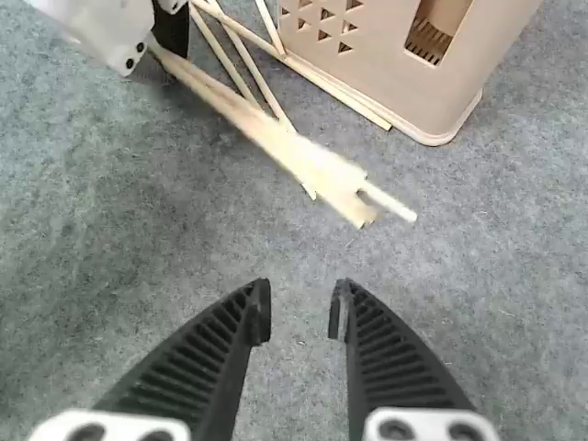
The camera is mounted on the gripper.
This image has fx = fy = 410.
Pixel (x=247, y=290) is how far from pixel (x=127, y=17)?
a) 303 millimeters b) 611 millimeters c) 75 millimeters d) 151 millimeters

d) 151 millimeters

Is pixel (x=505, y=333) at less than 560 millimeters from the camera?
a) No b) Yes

b) Yes

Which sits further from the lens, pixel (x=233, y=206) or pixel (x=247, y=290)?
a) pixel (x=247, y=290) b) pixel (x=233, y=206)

b) pixel (x=233, y=206)

